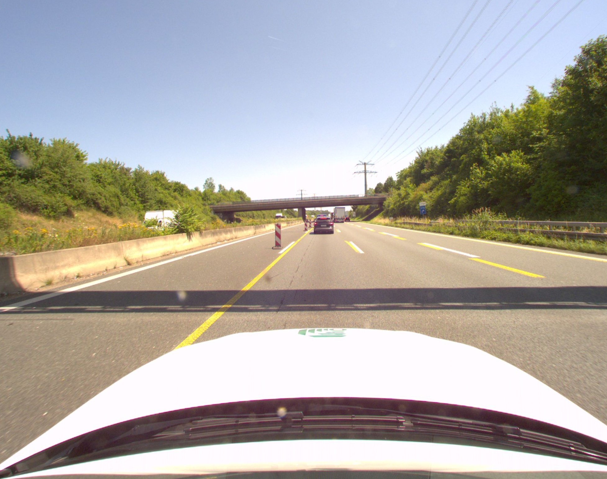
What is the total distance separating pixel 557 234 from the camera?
13384 mm

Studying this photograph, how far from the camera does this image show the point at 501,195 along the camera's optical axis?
24.6 m

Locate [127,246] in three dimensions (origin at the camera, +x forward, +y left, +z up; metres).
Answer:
(10.54, 5.90, -0.20)

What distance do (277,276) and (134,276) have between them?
3.83m

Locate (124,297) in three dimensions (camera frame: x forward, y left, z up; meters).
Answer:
(6.25, 3.50, -1.10)

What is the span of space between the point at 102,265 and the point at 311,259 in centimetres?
643

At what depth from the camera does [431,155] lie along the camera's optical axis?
5558 centimetres

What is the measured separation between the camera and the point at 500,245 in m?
14.4

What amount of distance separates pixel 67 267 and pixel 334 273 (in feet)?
22.6

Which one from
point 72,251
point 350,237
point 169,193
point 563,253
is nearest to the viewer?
point 72,251

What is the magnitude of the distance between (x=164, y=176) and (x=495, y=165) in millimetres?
72566

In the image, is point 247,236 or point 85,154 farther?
point 85,154

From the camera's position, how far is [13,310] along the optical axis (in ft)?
18.1

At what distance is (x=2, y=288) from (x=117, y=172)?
62.5 meters

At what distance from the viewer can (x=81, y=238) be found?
30.5 ft

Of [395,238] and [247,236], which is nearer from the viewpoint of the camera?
[395,238]

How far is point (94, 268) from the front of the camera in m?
8.89

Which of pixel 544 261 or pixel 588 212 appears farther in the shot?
pixel 588 212

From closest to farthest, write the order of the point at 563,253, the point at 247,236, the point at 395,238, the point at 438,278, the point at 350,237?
the point at 438,278 < the point at 563,253 < the point at 395,238 < the point at 350,237 < the point at 247,236

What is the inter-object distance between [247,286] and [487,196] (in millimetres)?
28523

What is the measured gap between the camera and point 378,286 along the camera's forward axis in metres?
6.56

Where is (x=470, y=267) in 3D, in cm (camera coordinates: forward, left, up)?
(863, -491, -78)

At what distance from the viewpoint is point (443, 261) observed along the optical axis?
9691 millimetres
